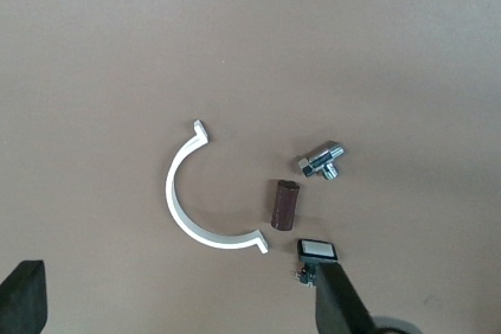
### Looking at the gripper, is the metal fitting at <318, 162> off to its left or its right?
Pretty sure it's right.

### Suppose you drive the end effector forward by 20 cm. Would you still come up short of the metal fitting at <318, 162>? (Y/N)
Y

